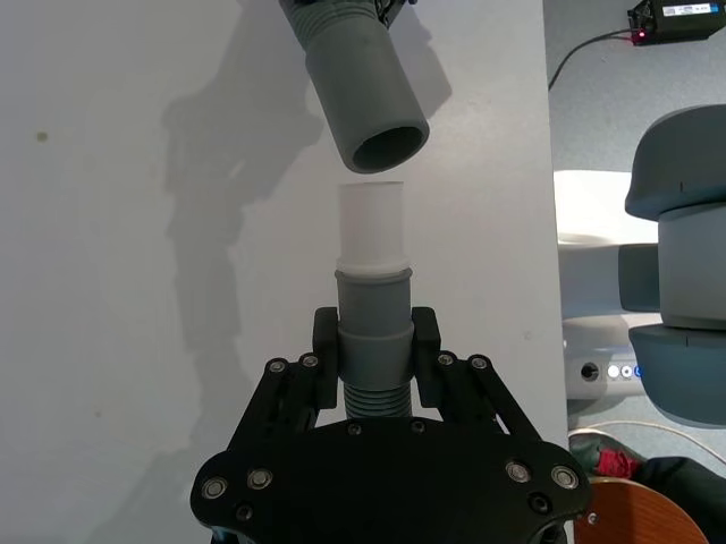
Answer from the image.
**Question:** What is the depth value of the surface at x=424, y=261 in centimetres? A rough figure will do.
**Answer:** 28

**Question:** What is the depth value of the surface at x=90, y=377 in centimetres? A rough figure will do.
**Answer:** 24

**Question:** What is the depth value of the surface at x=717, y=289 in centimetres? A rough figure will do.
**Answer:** 38

